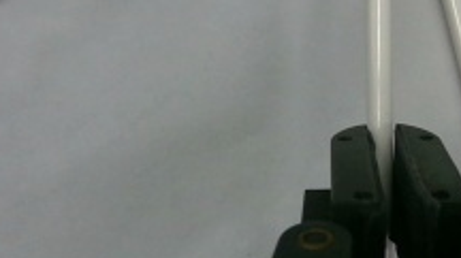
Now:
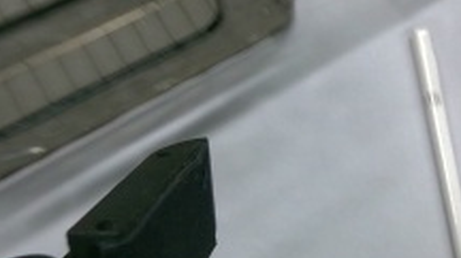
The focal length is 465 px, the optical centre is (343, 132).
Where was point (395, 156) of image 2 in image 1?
out of view
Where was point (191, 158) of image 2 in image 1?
on the gripper
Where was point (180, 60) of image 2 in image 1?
out of view
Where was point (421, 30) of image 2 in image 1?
out of view
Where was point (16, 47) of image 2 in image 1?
out of view
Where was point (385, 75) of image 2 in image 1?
out of view
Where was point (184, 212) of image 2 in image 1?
on the gripper
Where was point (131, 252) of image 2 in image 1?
on the gripper
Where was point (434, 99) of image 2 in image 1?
out of view
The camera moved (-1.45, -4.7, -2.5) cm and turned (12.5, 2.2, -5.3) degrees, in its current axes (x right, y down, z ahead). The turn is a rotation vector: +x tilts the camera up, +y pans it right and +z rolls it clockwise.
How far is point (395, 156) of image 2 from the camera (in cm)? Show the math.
Match in image 1: out of view, so can't triangulate
Estimated depth ≈ 18.9 cm
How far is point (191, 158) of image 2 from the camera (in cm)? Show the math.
Match in image 1: it moves with the camera, so can't triangulate
Estimated depth ≈ 8.9 cm
